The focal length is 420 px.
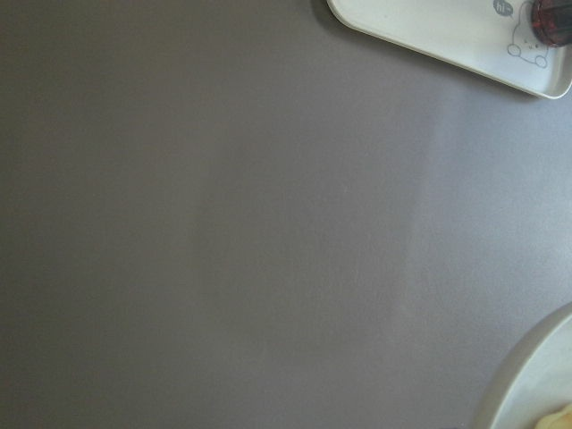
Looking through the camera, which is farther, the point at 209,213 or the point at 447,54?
the point at 447,54

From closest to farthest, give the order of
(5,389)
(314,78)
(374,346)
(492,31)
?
1. (5,389)
2. (314,78)
3. (374,346)
4. (492,31)

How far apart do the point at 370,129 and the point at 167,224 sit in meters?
0.201

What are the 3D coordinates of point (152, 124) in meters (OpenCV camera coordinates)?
(-0.101, -0.070, 0.315)

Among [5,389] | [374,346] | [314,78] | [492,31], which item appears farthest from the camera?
[492,31]

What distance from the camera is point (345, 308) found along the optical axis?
388mm

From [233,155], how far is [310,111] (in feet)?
0.261

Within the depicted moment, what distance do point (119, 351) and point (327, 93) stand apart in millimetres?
272

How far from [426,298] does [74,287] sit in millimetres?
321

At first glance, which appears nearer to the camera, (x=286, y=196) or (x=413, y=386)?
(x=286, y=196)

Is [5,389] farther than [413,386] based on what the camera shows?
No

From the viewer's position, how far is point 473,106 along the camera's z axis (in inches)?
16.86

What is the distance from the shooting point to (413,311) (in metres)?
0.416

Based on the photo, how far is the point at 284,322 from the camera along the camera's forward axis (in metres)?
0.367

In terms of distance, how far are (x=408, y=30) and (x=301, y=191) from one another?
185 mm

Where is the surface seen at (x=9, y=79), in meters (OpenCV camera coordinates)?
(-0.186, -0.092, 0.277)

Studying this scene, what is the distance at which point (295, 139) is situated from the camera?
1.172 ft

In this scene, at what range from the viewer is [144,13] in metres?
0.305

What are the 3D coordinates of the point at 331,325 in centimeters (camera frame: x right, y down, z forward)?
(4.1, 10.1, 38.4)

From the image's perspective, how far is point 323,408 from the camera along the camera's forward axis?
38.7 centimetres

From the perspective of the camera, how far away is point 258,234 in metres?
0.352

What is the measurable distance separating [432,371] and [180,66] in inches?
14.85

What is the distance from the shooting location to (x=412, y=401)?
423mm
